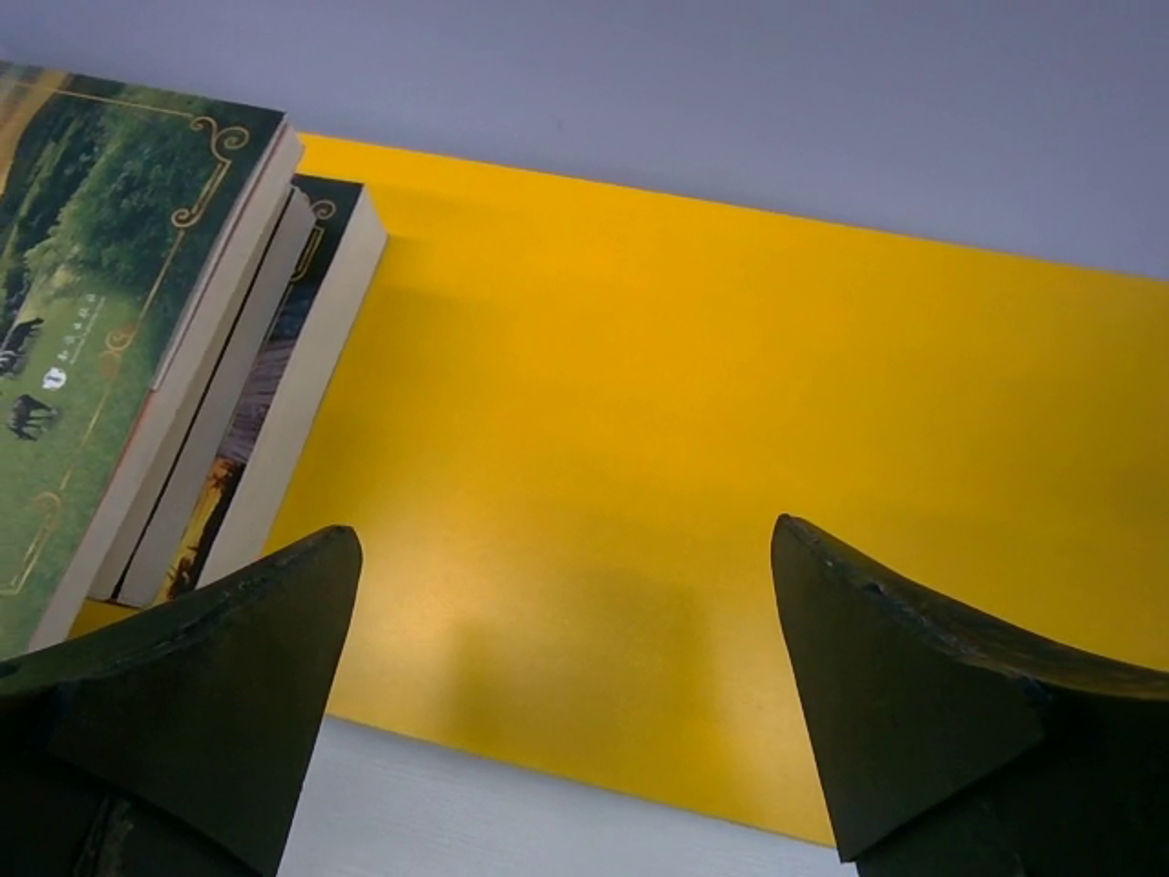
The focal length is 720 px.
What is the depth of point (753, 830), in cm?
19.0
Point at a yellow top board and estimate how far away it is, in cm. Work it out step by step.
Location: (594, 379)
Endpoints: (669, 802), (770, 215)
Apparent size = √((770 − 669)² + (802 − 215)²) = 596 px
Actual size ≈ 19.5 cm
Depth = focal length × actual size ÷ apparent size = 720 × 19.5 ÷ 596 = 23.6 cm
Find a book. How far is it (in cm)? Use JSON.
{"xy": [143, 196], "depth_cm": 17.6}
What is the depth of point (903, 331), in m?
0.240
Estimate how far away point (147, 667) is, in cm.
7.9
